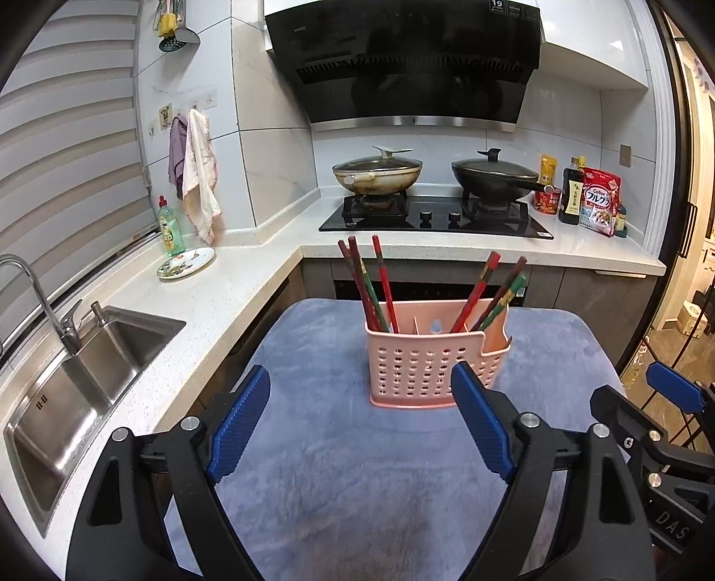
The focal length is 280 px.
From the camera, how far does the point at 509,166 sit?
2.430 feet

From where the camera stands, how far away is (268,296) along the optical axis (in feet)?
1.988

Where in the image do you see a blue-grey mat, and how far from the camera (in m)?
(358, 483), 0.274 m

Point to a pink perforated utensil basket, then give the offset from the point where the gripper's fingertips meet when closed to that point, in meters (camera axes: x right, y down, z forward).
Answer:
[436, 362], offset (0.093, 0.052, 0.182)

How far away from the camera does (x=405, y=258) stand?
0.725 meters

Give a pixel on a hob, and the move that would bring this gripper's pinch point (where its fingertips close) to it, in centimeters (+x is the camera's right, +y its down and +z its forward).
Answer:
[429,219], offset (21.8, -25.1, 67.4)

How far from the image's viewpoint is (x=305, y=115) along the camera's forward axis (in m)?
1.028

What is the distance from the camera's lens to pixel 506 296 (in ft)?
0.854

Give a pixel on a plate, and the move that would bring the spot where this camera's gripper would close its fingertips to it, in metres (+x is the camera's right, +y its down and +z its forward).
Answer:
[186,264], offset (-0.521, -0.113, 0.582)

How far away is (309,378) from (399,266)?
0.433 metres

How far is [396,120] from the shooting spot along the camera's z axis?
0.970 meters

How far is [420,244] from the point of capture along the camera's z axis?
0.707m

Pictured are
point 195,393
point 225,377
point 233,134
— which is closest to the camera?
point 195,393

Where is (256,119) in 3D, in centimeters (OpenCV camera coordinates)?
(-31.4, -52.8, 68.8)

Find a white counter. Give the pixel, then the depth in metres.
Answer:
[215, 304], 0.531 metres

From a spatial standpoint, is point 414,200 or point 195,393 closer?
point 195,393

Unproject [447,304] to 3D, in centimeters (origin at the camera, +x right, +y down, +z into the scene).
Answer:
(11.4, 1.8, 34.0)

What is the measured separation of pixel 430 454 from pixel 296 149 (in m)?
1.089

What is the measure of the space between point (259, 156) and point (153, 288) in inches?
20.12

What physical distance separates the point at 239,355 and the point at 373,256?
0.428 m

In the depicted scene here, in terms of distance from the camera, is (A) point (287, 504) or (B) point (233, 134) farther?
(B) point (233, 134)

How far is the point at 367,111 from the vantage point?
37.31 inches

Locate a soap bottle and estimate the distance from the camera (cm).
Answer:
(171, 226), 78.0 cm
